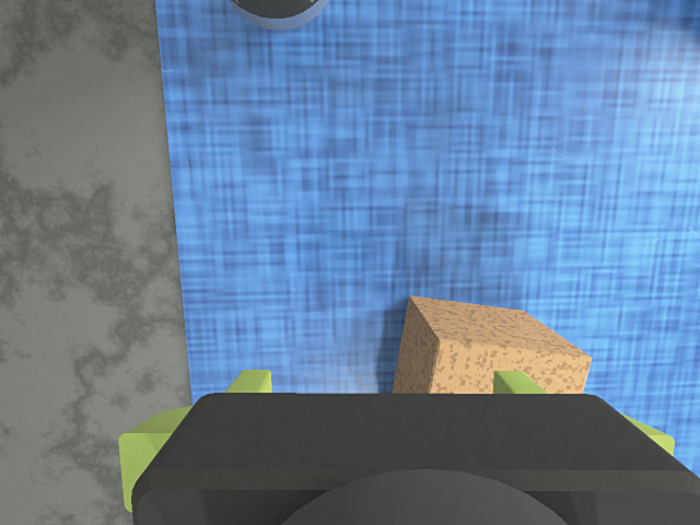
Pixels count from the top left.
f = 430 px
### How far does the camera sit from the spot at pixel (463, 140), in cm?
21.2 cm or so.

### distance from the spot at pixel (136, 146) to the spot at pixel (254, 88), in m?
Roughly 0.064 m.

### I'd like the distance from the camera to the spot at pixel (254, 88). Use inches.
I'd say 8.0 in.

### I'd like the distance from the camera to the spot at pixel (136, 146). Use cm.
20.7 cm or so.

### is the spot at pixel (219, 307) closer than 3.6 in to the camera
no

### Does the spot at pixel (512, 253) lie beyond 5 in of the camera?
yes

